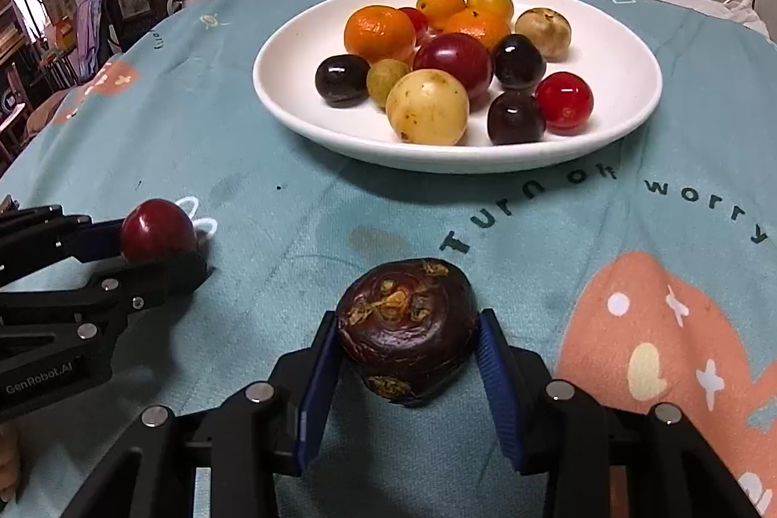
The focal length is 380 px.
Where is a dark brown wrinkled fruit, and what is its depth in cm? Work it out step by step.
Location: (408, 316)
Edge pixels: (353, 362), (472, 290)
Size in the image = √((472 - 353)² + (362 - 290)²) = 139 px
Actual size ≈ 4.2 cm
Depth = focal length × actual size / size in the image = 380 × 4.2 / 139 = 11.5 cm
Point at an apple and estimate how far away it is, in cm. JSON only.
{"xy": [459, 55], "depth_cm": 16.8}
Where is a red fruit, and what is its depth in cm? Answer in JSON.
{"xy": [154, 231], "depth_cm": 13.0}
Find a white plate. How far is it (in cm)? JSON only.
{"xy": [621, 71], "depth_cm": 19.8}
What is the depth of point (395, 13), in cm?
20.6
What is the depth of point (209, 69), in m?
0.282
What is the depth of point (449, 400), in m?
0.109
